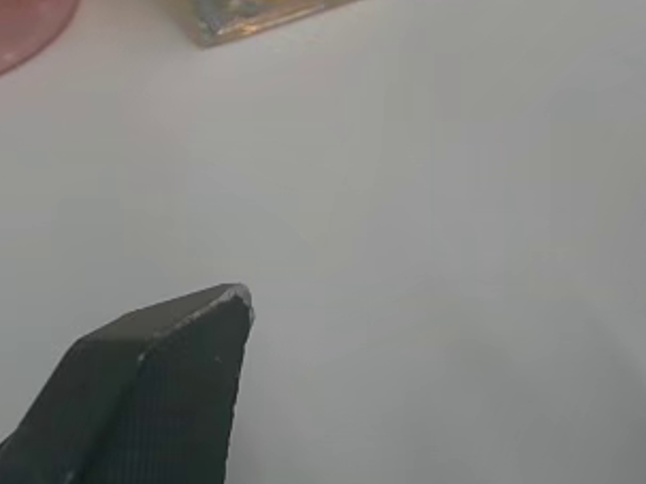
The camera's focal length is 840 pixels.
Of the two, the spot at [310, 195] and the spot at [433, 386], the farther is the spot at [310, 195].
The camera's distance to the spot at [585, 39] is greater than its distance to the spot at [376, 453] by 53 mm.
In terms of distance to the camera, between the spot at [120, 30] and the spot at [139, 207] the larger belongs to the spot at [120, 30].
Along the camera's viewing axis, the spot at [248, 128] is 188 mm out.
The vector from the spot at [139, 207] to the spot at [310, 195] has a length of 34 mm.
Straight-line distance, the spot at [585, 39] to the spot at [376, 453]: 112 mm.
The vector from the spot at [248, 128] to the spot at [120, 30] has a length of 47 mm.
